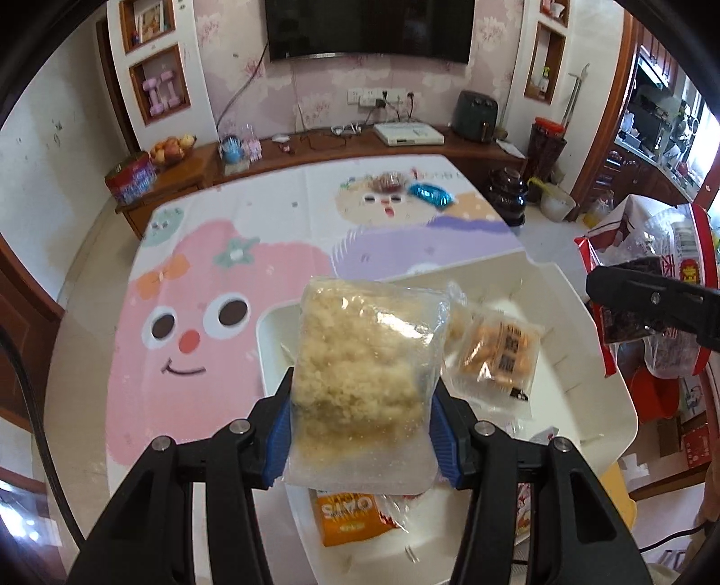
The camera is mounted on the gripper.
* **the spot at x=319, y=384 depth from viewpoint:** 91 mm
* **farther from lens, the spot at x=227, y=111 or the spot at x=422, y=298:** the spot at x=227, y=111
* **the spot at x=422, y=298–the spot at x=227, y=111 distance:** 1595 mm
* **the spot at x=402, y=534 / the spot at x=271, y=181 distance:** 582 mm
